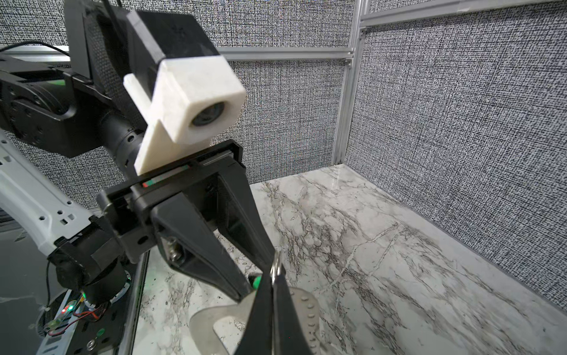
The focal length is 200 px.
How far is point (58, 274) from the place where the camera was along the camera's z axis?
302 millimetres

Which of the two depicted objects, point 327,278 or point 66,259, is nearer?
point 66,259

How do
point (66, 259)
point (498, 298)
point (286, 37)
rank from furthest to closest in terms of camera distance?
1. point (286, 37)
2. point (498, 298)
3. point (66, 259)

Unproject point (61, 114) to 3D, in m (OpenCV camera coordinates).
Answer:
(-0.182, -0.044, 0.168)

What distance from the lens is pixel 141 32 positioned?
0.250 ft

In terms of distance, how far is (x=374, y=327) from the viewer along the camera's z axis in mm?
336

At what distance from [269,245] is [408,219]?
1.859ft

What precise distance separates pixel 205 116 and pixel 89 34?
128 mm

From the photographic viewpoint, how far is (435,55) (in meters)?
0.501

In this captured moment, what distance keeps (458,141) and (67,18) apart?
70.3 cm

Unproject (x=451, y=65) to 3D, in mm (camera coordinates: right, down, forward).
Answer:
(424, -234, 476)

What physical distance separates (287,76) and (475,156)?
1.801 feet

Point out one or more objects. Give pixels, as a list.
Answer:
- keyring (306, 310)

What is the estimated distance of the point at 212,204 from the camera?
0.165 m

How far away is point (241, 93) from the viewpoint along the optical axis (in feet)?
0.296

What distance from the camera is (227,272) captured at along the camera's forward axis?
4.75 inches

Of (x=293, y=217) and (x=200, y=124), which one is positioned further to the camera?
(x=293, y=217)

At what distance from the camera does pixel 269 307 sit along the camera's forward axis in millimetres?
70
